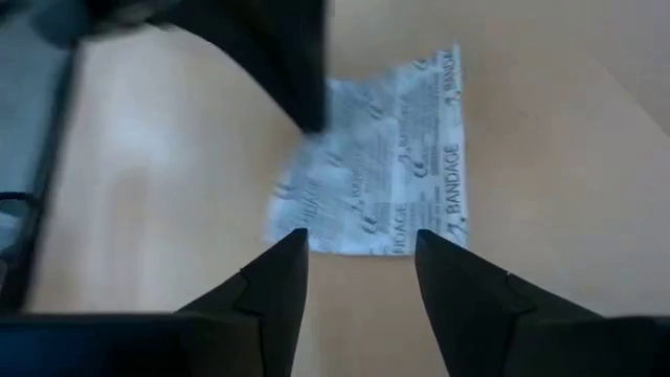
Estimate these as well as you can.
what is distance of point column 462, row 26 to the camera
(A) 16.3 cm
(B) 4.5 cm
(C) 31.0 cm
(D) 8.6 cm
A
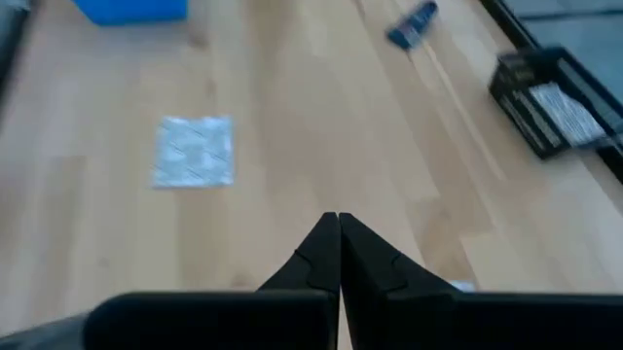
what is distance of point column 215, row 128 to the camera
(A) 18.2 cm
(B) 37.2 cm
B
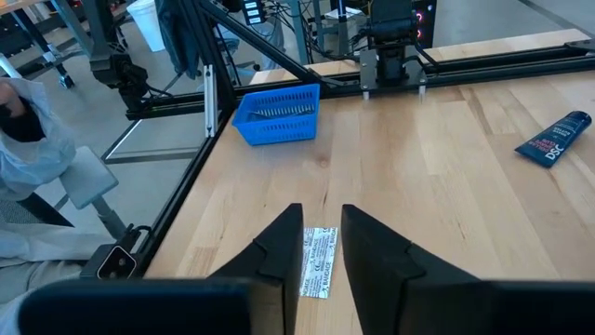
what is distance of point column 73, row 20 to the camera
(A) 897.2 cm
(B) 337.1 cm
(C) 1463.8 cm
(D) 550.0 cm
B
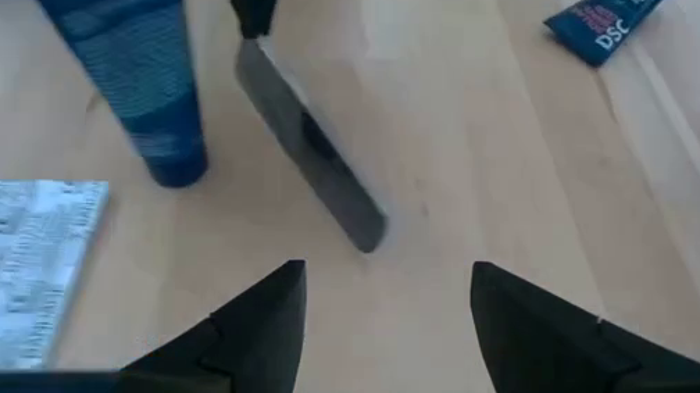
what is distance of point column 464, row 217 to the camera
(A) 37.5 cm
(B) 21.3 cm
B
